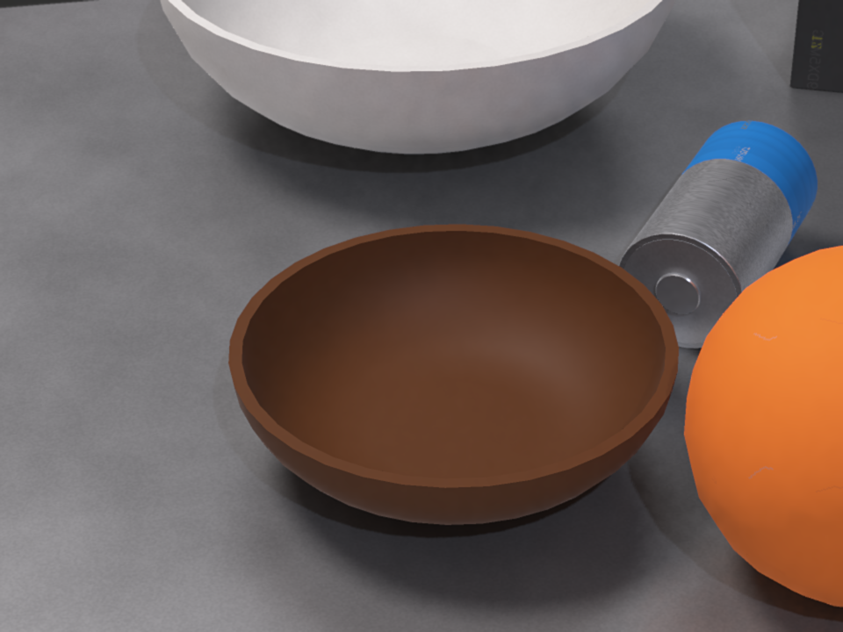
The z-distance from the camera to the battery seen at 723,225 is 50.9 cm.
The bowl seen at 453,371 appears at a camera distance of 50.8 cm.
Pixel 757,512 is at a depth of 41.5 cm.
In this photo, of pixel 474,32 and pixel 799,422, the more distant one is pixel 474,32.
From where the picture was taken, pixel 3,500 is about 47.6 cm away.
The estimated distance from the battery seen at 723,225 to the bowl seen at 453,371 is 7.5 cm.
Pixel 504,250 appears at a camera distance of 51.5 cm.
